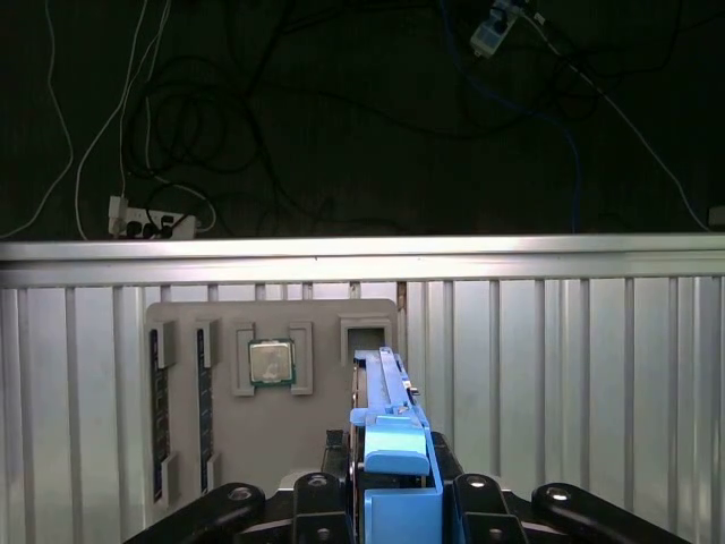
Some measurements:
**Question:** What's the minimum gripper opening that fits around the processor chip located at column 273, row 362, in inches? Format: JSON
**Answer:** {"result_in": 1.4}

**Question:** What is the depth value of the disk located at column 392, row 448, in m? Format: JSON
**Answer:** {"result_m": 0.117}

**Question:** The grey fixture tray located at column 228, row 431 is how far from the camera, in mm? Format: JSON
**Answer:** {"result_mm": 370}

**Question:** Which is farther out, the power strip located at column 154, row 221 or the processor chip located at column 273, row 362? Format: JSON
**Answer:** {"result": "power strip"}

